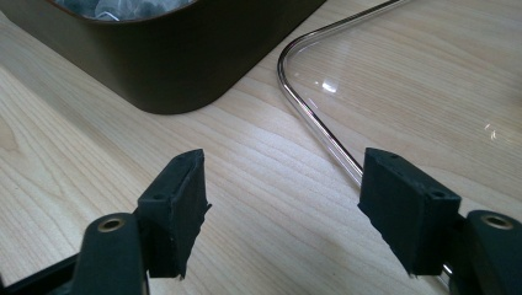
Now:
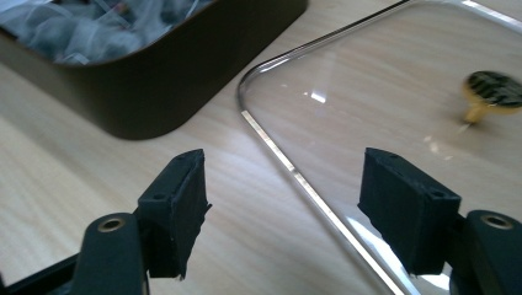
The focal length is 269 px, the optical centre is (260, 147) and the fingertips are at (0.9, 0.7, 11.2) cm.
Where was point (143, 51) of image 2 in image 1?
[181, 10]
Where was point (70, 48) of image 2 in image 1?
[100, 6]
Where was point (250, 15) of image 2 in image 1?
out of view
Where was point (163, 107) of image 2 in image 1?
[199, 78]
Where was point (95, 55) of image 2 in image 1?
[128, 14]
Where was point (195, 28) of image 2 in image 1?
out of view
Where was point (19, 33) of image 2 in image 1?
out of view
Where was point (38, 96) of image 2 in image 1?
[61, 63]
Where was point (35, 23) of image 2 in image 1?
out of view
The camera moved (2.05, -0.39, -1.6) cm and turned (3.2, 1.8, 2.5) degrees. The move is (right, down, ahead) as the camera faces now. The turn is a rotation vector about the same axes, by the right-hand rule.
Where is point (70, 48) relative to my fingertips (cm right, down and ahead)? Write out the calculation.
Match in image 1: (100, 6)
Lens distortion: small
Corrected for the turn = (100, 6) rotated by (-3.2, -1.8, -2.5) degrees = (87, 29)
Shift in y = 29 - 48 = -19 px
Pixels from centre = 29 - 147 = -118 px
Depth = (focal length * move down - pixels from centre * move ahead) / shift = (269 * (-0.39) - (-118) * (-1.6)) / (-19) = (-104.91 - 188.8) / (-19) = -293.71 / (-19) = 15.5 cm
Right of the camera ≈ -11.1 cm
Down from the camera ≈ -5.8 cm
Offset = (right, down, depth) - fingertips = (-11.1, -5.8, 15.5) - (0.9, 0.7, 11.2) = (-12.0, -6.5, 4.3) cm
Is that point where the fingertips would close? no
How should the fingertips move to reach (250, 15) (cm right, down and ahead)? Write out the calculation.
Match in image 1: out of view, so can't triangulate
Estimated depth ≈ 19.6 cm
Right of the camera = (x - centre x) * depth / focal length = (250 - 260) * 19.6 / 269 = -0.7 cm
Down from the camera = (y - centre y) * depth / focal length = (15 - 147) * 19.6 / 269 = -9.6 cm
Offset = (right, down, depth) - fingertips = (-0.7, -9.6, 19.6) - (0.9, 0.7, 11.2) = (-1.6, -10.3, 8.4) cm
Is that point where the fingertips would close? no
